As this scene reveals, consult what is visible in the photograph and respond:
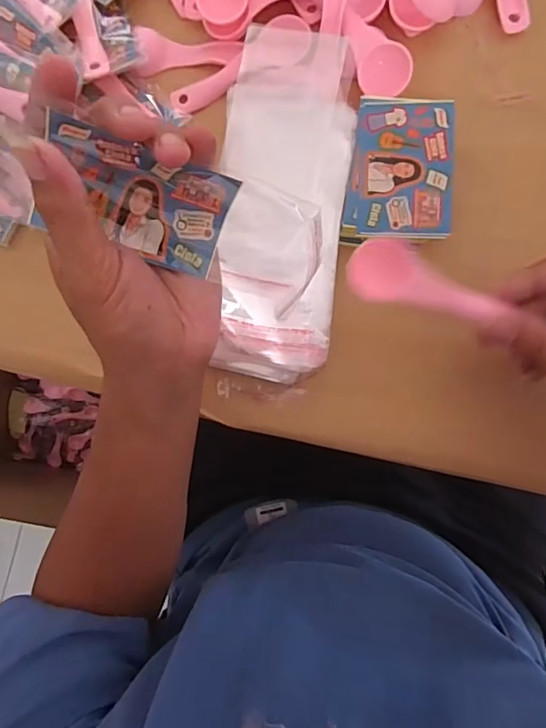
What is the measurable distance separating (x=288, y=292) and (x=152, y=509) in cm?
17.1

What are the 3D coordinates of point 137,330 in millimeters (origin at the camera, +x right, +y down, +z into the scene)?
(-66, -17, 239)

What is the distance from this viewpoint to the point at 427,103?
33.2 cm

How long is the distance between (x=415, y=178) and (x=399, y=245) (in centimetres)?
7.9

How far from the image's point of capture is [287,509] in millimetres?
501

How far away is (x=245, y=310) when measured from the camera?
33.4 centimetres

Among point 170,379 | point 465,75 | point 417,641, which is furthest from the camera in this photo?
point 465,75

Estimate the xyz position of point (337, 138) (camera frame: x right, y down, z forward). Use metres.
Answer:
(0.044, -0.157, 0.339)

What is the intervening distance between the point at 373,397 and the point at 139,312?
17.3 cm

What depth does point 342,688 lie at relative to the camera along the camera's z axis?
0.28m

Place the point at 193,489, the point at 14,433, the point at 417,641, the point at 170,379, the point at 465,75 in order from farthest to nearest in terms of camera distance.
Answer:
the point at 14,433
the point at 193,489
the point at 465,75
the point at 417,641
the point at 170,379

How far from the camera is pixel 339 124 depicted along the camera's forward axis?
337mm

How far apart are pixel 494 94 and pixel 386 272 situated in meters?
0.18

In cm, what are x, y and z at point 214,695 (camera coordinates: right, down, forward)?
(-3.0, 16.9, 25.7)

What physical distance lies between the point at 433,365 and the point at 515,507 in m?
0.32

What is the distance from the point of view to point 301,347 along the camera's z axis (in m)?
0.33

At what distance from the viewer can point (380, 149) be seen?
1.090 ft

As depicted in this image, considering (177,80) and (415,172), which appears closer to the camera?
(415,172)

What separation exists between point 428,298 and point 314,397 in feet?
0.34

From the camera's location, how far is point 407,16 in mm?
337

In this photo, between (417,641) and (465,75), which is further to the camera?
(465,75)

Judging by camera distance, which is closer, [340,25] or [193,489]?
[340,25]

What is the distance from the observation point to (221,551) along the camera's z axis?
491mm
